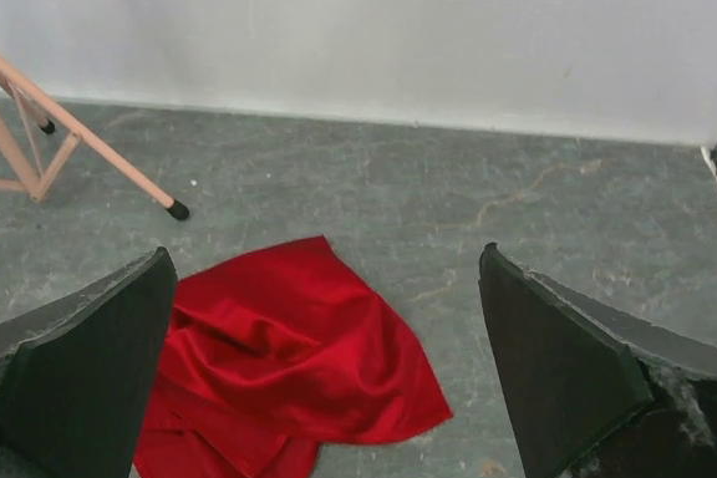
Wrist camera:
1. Tell me the along-axis distance from the gripper's tips to the red cloth seen at (295, 371). No need to be exact.
3 in
2. can u tell if the red cloth seen at (295, 371) is left or right of gripper
Left
